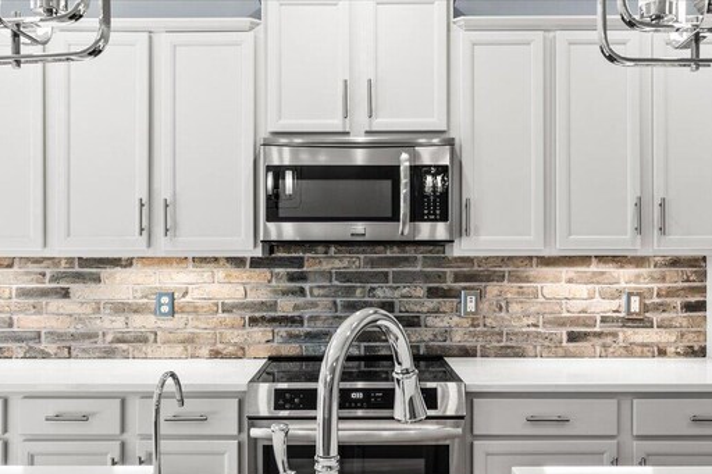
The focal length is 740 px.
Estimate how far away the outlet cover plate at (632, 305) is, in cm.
326.0
